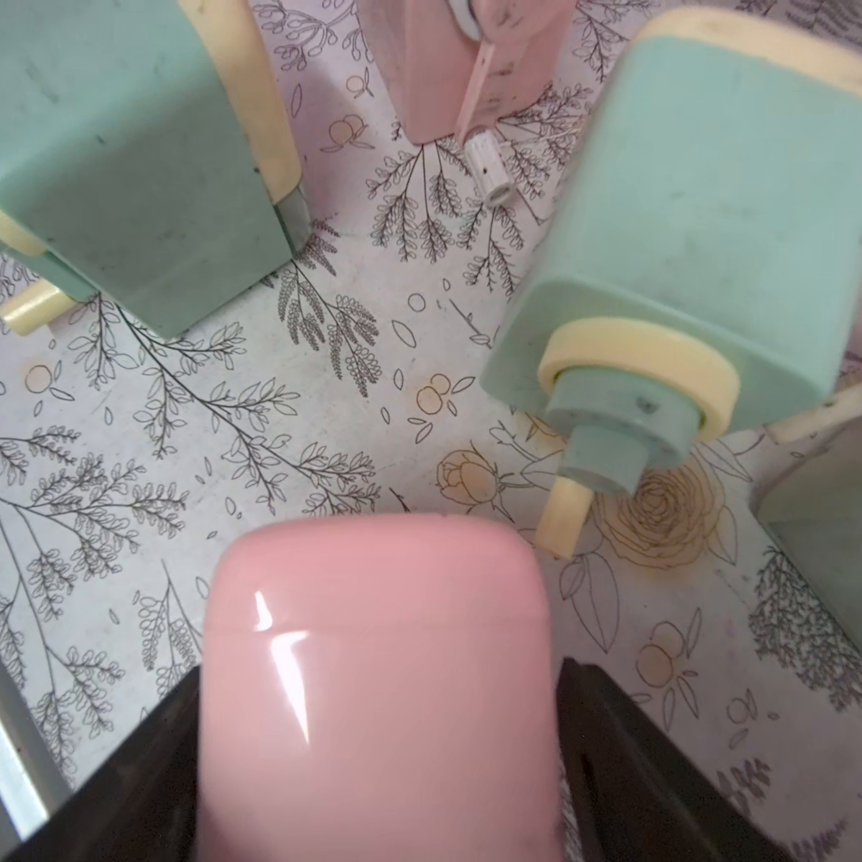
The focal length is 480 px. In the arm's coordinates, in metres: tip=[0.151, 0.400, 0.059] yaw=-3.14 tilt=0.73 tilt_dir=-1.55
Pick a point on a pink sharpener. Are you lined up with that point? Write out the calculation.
Pink sharpener: pixel (380, 749)
Going straight down, the gripper lands at: (391, 698)
Offset right in the image ≈ -0.001 m
Offset up in the image ≈ 0.001 m
Image right, in the arm's axes = (cos(yaw), sin(yaw)) = (cos(-3.14), sin(-3.14)) = (-1.000, -0.002)
Image up, in the arm's axes = (-sin(yaw), cos(yaw)) = (0.002, -1.000)
Move = offset right · image right + offset up · image up = -0.001 · (-1.000, -0.002) + 0.001 · (0.002, -1.000) = (0.001, -0.001) m
New position = tip + move = (0.151, 0.400) + (0.001, -0.001) = (0.152, 0.399) m
Length of the move = √(0.001² + (-0.001)²) = 0.001 m
Lined up (within 0.02 m)? 0.001 < 0.02, so yes
